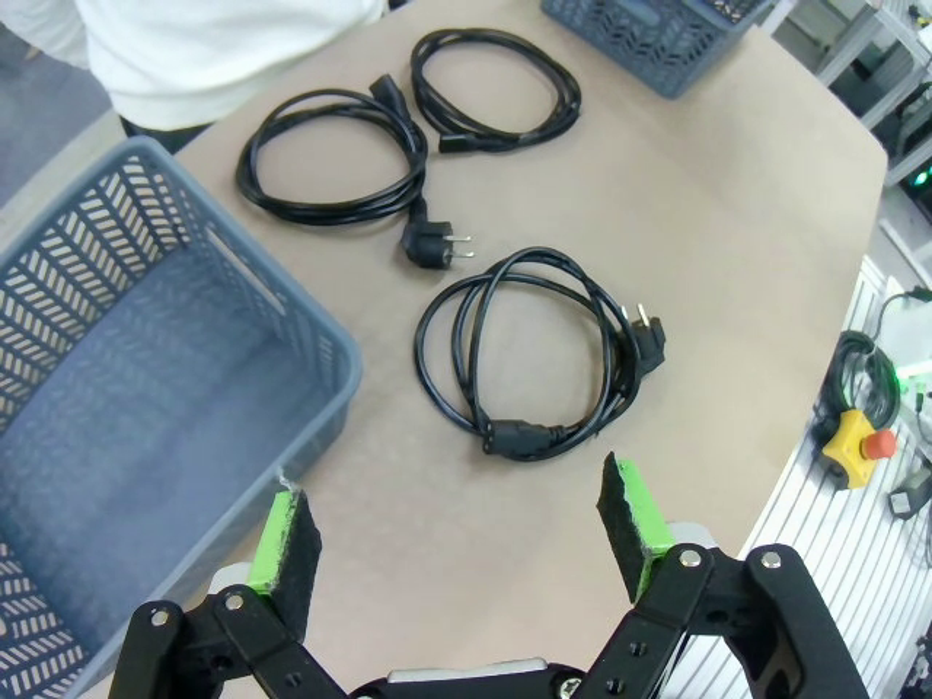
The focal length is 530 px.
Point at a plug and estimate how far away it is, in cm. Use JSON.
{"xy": [428, 241], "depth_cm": 38.5}
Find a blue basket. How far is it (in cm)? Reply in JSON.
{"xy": [156, 408], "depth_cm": 33.7}
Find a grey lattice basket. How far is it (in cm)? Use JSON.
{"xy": [667, 42], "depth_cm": 45.5}
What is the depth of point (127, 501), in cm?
31.5
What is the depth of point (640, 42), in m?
0.480
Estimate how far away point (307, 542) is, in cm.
12.5
